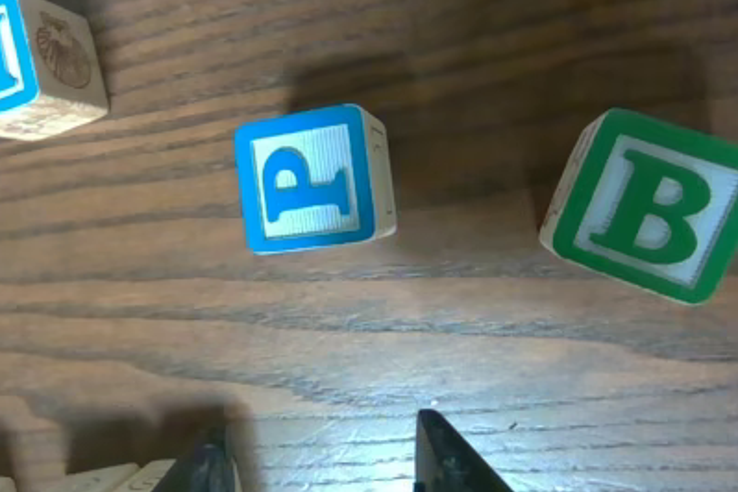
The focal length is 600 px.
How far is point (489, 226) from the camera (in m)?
0.149
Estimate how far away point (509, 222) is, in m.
0.148
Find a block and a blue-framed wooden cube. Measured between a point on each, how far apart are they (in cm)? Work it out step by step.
Block: pixel (659, 191), depth ≈ 11.1 cm
Blue-framed wooden cube: pixel (13, 52), depth ≈ 15.0 cm
Difference in the image plane ≈ 14.5 cm
Depth difference = 15.0 - 11.1 = 3.9 cm
Distance = √(difference in the image plane² + depth difference²) = √(14.5² + 3.9²) = 15.0 cm
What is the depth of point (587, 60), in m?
0.140
